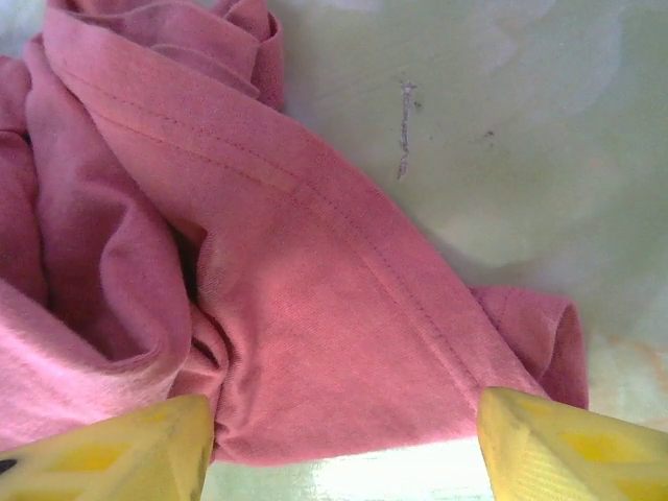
lens-to-spot at pixel 636,399 distance (cm) ... 10.5
3D dist the spot at pixel 203,459 to the spot at pixel 408,65 (cm) ... 11.4
depth at the spot at pixel 408,65 (cm) ... 11.6
how much farther the spot at pixel 40,123 is than the spot at pixel 203,459 (cm) ... 4.0
measured depth of the spot at pixel 368,323 (cm) ... 13.0
camera range gap the spot at pixel 215,455 over the spot at pixel 599,338 (cm) ... 5.2
